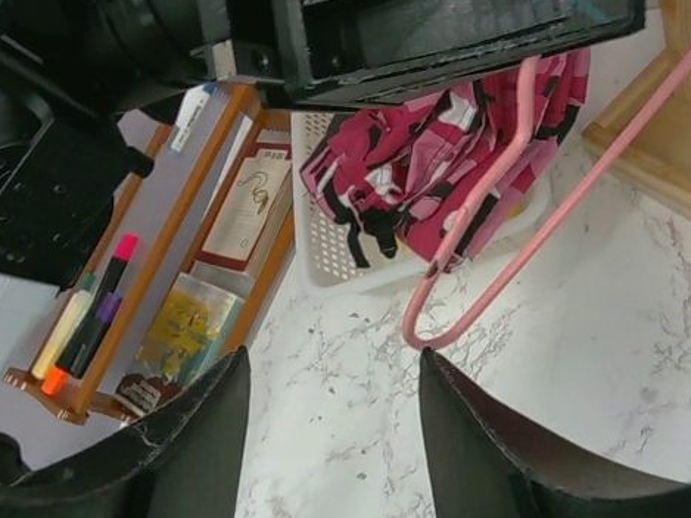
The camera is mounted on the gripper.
Query: Range to the point at <442, 137>?
1) 134 mm
2) 913 mm
3) 254 mm
4) 481 mm
Result: 4
Query: Tell which is farther away: the point at <115, 174> or the point at <420, 446>.
1) the point at <115, 174>
2) the point at <420, 446>
Result: 2
Query: For my depth test, please say which of the point at <298, 358> and the point at <189, 426> is the farther object.
1) the point at <298, 358>
2) the point at <189, 426>
Result: 1
Query: How far does the point at <643, 0> lie from the point of view of this shot?
1) 134 mm
2) 68 mm
Result: 1
Query: The point at <290, 396>: less than 310 mm from camera?
1) No
2) Yes
Result: 1
